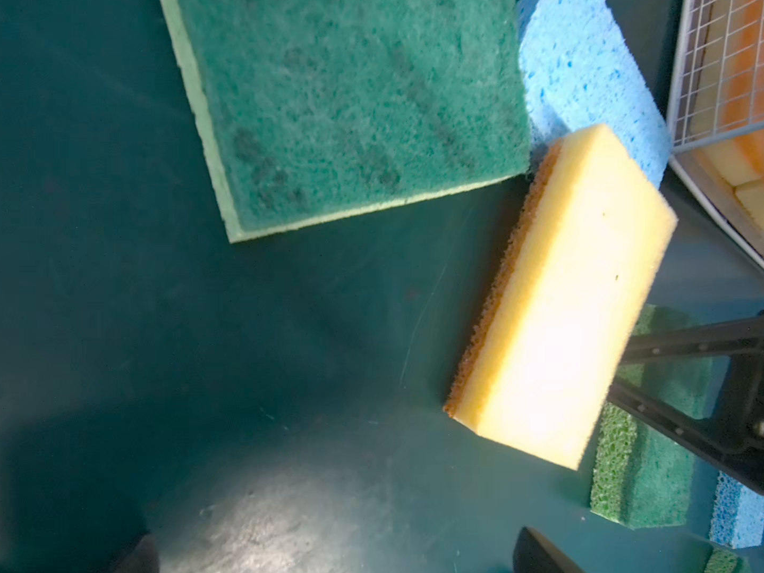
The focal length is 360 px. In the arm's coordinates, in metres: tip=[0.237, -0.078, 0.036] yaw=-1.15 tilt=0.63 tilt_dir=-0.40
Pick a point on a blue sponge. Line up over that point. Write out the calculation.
Blue sponge: at (584, 82)
Spot straight below the gripper: (300, 485)
Offset right in the image ≈ 0.123 m
Offset up in the image ≈ 0.143 m
Image right, in the arm's axes = (cos(yaw), sin(yaw)) = (cos(-1.15), sin(-1.15)) = (0.408, -0.913)
Image up, in the arm's axes = (-sin(yaw), cos(yaw)) = (0.913, 0.408)
Move = offset right × image right + offset up × image up = 0.123 × (0.408, -0.913) + 0.143 × (0.913, 0.408) = (0.181, -0.054) m
Target = tip + move = (0.237, -0.078) + (0.181, -0.054) = (0.418, -0.132) m
Distance to move = √(0.181² + (-0.054)²) = 0.189 m
Lined up before the move (within 0.02 m)? 0.189 ≥ 0.02, so no
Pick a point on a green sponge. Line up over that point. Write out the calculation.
Green sponge: at (358, 102)
Spot straight below the gripper: (300, 485)
Offset right in the image ≈ 0.009 m
Offset up in the image ≈ 0.106 m
Image right, in the arm's axes = (cos(yaw), sin(yaw)) = (cos(-1.15), sin(-1.15)) = (0.408, -0.913)
Image up, in the arm's axes = (-sin(yaw), cos(yaw)) = (0.913, 0.408)
Move = offset right × image right + offset up × image up = 0.009 × (0.408, -0.913) + 0.106 × (0.913, 0.408) = (0.100, 0.035) m
Target = tip + move = (0.237, -0.078) + (0.100, 0.035) = (0.337, -0.043) m
Distance to move = √(0.100² + 0.035²) = 0.106 m
Lined up before the move (within 0.02 m)? 0.106 ≥ 0.02, so no
